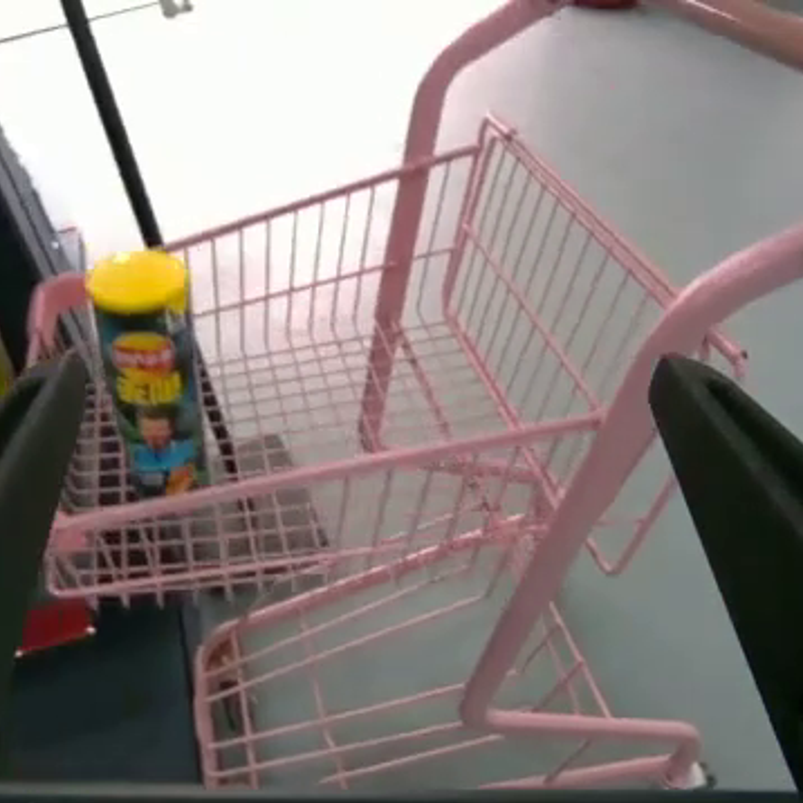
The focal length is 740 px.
1. the depth at the yellow lid?
approx. 496 millimeters
2. I'm about to grab the yellow lid. How wide is it?
approx. 68 millimeters
